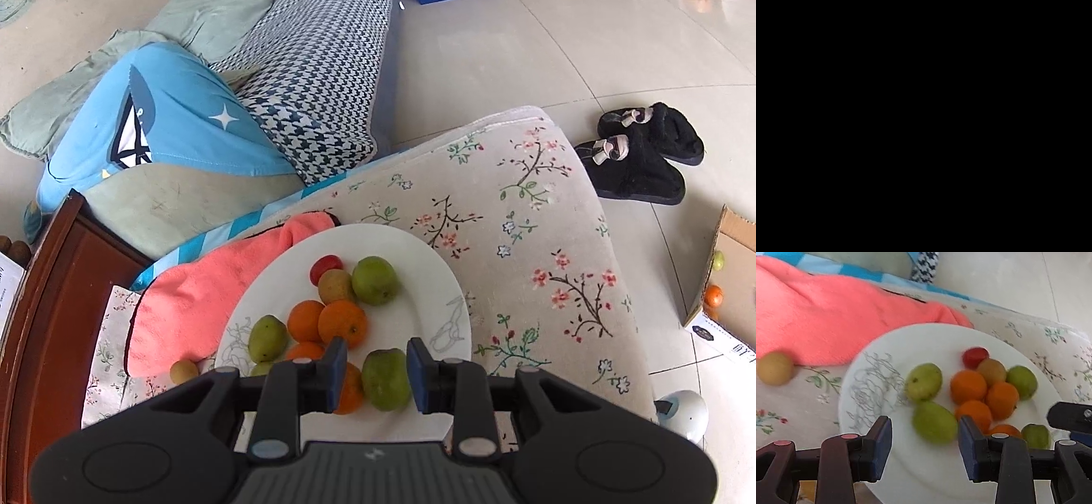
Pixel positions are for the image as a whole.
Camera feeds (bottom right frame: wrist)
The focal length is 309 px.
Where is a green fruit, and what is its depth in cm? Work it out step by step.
Pixel: (935, 422)
Edge pixels: (925, 440), (944, 407)
Size in pixels = √((944 − 925)² + (440 − 407)²) = 38 px
Real size ≈ 2.7 cm
Depth = focal length × real size / size in pixels = 309 × 2.7 / 38 = 22.0 cm
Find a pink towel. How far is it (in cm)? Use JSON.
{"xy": [803, 311], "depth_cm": 25.7}
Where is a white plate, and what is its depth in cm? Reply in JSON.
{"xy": [881, 353], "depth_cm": 26.1}
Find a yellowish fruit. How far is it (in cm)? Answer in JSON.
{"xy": [775, 368], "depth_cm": 21.8}
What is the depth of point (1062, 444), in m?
0.092
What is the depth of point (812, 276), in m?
0.299
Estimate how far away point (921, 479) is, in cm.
20.2
